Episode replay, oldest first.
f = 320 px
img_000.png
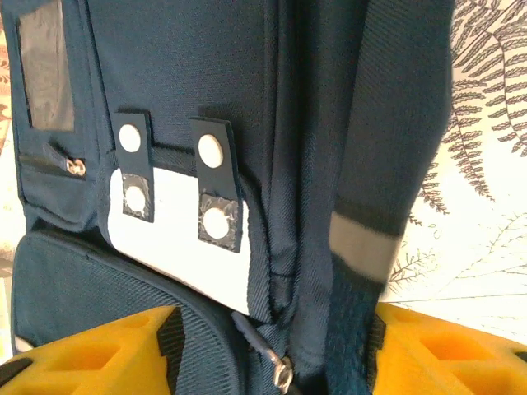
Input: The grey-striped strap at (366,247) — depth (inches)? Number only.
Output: 3.5
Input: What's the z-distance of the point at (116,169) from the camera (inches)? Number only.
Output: 7.2
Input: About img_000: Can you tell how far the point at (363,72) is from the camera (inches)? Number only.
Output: 3.4
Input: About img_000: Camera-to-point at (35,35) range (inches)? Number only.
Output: 9.0
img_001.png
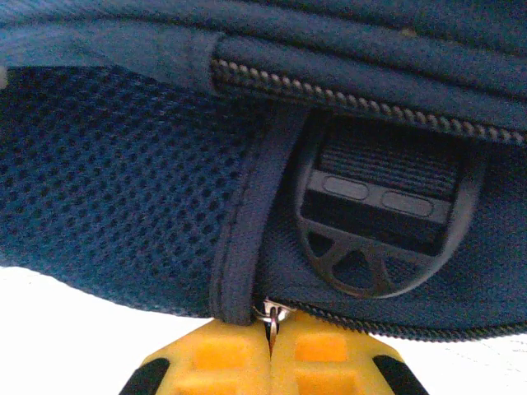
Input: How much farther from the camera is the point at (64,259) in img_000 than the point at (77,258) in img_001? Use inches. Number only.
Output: 5.7
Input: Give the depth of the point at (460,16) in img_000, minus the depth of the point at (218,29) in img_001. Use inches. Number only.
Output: 3.2
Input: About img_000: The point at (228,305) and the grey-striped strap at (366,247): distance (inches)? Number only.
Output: 3.3
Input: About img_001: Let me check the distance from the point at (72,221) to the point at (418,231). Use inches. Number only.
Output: 3.1
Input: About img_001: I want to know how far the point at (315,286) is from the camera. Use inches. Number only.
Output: 2.7
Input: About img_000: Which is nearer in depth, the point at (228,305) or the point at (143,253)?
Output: point at (228,305)
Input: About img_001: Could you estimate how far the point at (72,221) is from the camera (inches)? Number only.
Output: 3.0
